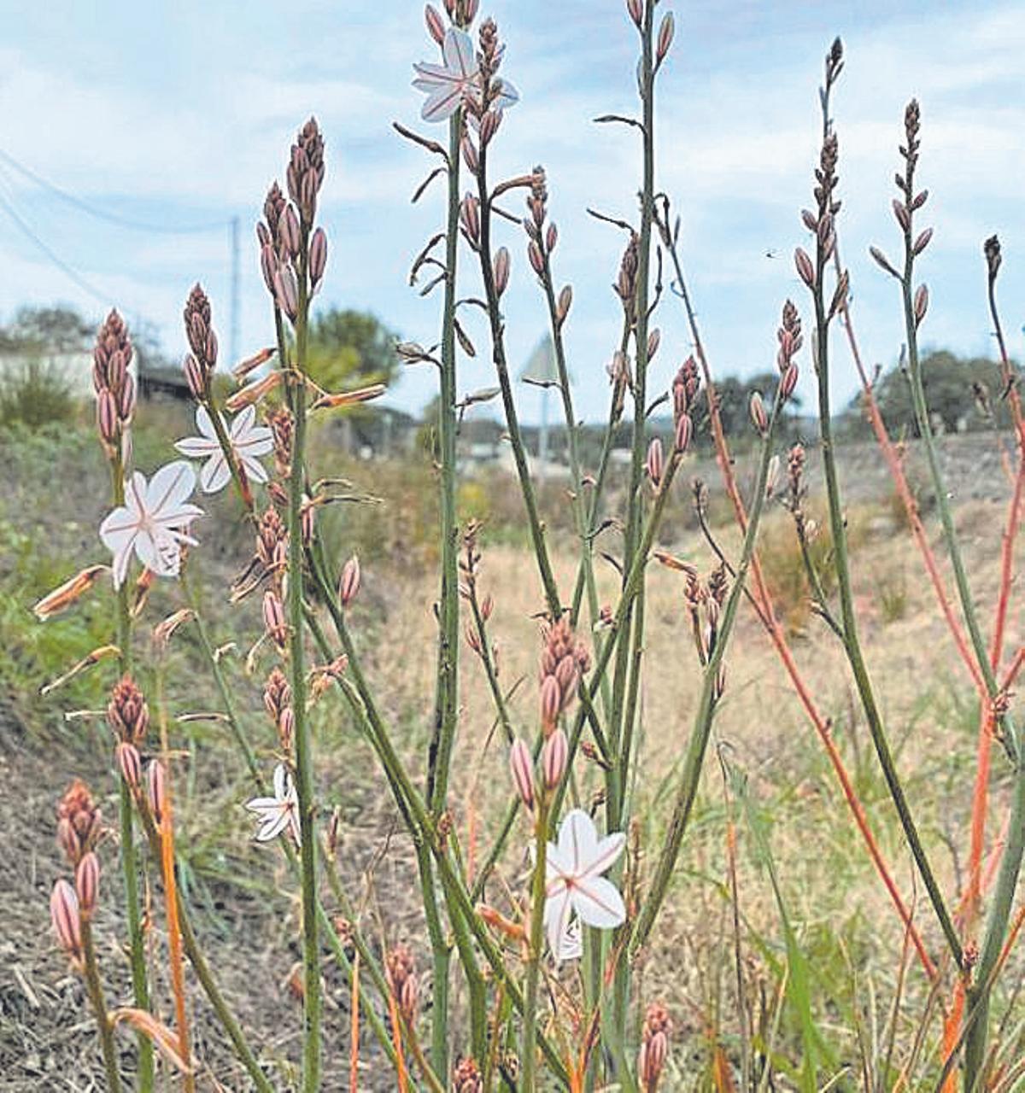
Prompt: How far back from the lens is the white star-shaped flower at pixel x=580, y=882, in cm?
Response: around 45.5 cm

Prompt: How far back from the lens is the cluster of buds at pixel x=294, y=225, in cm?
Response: around 49.5 cm

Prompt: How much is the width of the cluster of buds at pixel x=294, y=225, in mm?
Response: around 15 mm

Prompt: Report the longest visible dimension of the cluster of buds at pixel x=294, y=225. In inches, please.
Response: around 1.8 in

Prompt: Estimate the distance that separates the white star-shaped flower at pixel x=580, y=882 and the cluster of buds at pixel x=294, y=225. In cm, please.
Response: around 16.4 cm

